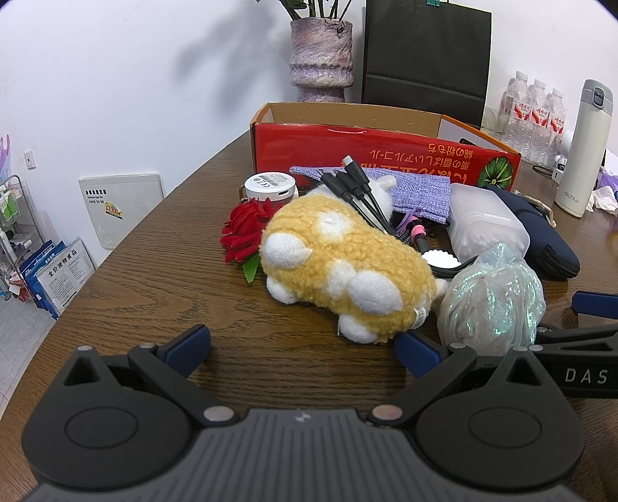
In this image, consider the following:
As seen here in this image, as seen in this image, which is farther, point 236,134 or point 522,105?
point 236,134

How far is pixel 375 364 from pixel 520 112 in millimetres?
687

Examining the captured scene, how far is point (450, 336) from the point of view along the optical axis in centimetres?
12.1

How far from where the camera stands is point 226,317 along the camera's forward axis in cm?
16.5

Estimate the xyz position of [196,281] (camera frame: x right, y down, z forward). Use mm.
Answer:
(-74, 16, 188)

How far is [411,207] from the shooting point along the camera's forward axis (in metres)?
0.219

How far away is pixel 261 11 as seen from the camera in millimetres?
478

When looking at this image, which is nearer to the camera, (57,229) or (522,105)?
(522,105)

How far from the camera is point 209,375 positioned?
0.133 m

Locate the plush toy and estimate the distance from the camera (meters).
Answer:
(344, 267), 0.131 meters

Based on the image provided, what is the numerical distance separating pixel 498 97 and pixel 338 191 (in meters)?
0.661

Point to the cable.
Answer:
(359,193)

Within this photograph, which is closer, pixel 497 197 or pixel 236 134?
pixel 497 197

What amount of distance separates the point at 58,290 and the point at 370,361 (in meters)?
1.310

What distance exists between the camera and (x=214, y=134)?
2.253ft

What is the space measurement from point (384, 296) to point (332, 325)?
5.3cm

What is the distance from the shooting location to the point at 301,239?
14.0 cm

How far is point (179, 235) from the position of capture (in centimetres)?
23.4

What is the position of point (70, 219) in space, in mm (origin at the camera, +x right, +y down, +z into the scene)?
(-1029, -169, 950)
